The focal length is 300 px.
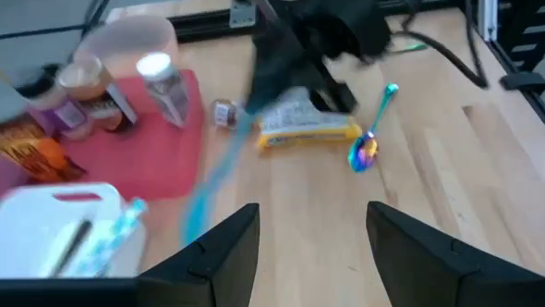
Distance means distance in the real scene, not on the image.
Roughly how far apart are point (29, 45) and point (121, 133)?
8.567 ft

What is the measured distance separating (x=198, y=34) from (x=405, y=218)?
0.60m

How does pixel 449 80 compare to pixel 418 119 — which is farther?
pixel 449 80

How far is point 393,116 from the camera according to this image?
0.43 m

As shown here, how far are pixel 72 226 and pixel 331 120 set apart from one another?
36.6cm

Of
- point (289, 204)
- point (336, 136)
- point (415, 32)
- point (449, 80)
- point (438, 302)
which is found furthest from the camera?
point (415, 32)

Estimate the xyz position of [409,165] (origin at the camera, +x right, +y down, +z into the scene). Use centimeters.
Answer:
(17.8, 1.6, 38.0)

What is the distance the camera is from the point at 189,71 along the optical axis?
444mm

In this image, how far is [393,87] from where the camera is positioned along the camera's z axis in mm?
460

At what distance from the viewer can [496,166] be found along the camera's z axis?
361 millimetres

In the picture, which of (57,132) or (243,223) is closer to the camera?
(243,223)

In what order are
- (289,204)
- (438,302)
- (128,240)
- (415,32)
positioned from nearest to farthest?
(438,302) < (128,240) < (289,204) < (415,32)

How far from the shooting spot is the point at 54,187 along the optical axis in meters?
0.34

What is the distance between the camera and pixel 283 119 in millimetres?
404

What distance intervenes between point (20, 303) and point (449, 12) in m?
0.69

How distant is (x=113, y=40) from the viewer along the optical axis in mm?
563

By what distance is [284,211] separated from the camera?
14.52 inches

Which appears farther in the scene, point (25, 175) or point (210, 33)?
point (210, 33)

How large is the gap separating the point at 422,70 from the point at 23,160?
1.913 feet

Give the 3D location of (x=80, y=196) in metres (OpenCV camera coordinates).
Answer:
(-0.221, 0.050, 0.349)

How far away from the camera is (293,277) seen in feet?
1.05

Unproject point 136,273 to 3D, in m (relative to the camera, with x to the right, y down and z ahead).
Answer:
(-0.158, 0.139, 0.348)

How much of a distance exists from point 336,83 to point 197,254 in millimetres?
282
